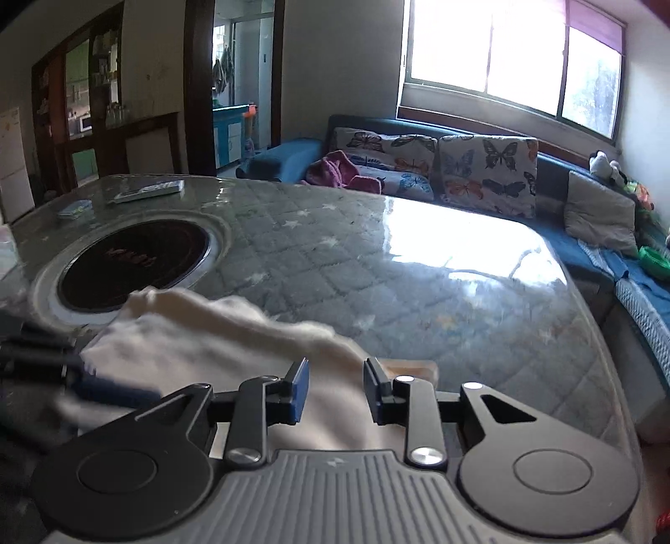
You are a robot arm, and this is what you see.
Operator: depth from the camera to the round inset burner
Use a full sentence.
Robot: The z-distance from the camera to the round inset burner is 34.2 cm.
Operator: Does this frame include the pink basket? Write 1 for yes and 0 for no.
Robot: 0
